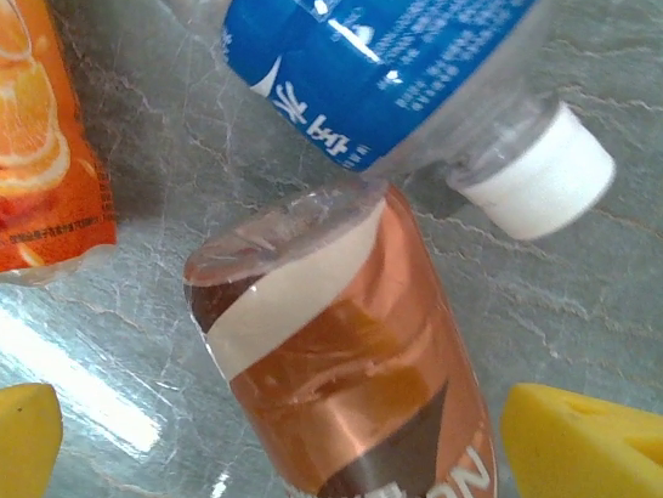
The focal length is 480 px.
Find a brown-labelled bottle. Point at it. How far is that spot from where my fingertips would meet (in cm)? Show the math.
Where the fingertips would meet: pixel (281, 406), depth ~ 9.3 cm
Brown-labelled bottle: pixel (352, 364), depth ~ 9.3 cm
Forward = object depth - fingertip depth = 9.3 - 9.3 = 0.0 cm
Right of the fingertips ~ 1.4 cm
Down from the fingertips ~ -0.8 cm
Total distance = sqrt(forward**2 + right**2 + down**2) = sqrt(0.0**2 + 1.4**2 + (-0.8)**2) = 1.6 cm
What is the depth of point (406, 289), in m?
0.096
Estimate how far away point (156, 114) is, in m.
0.150
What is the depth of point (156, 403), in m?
0.160
